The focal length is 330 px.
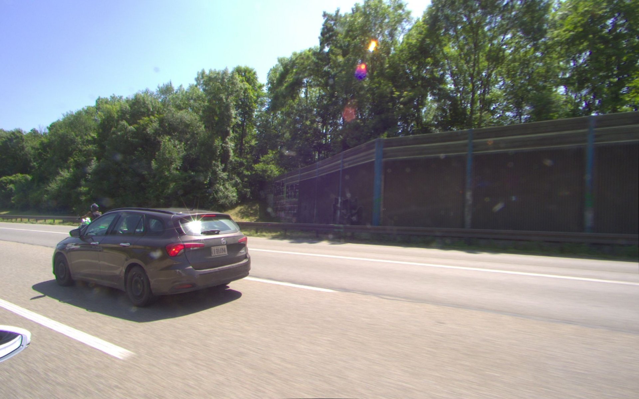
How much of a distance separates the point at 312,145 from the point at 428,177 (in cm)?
1598

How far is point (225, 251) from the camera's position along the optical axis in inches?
200

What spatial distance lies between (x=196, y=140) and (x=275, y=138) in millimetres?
11588

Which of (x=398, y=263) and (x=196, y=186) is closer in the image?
(x=398, y=263)

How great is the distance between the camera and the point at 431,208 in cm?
1465

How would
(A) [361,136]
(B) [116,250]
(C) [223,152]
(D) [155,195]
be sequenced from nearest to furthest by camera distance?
(B) [116,250] → (A) [361,136] → (D) [155,195] → (C) [223,152]

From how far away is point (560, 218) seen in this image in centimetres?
1215

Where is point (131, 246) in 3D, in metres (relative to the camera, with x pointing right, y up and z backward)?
(-2.92, -0.61, -5.07)

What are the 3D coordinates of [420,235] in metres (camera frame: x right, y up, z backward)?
(4.30, -1.25, -14.02)

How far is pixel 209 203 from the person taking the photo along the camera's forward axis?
34.0m

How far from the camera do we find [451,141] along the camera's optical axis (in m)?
14.4

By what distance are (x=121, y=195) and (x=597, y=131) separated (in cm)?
4456

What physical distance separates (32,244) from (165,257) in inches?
484

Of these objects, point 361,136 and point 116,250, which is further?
point 361,136

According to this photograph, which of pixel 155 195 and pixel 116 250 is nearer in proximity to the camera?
pixel 116 250

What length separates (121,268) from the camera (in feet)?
17.1

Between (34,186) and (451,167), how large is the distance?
2821 inches

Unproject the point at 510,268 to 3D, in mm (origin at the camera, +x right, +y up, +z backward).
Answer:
(5003, -1576, -8575)

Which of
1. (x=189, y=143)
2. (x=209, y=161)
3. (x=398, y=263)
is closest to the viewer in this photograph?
(x=398, y=263)

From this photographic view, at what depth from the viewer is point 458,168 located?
556 inches

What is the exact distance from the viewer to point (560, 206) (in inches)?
478

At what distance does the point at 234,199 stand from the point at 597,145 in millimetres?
30074

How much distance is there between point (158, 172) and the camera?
34.7m
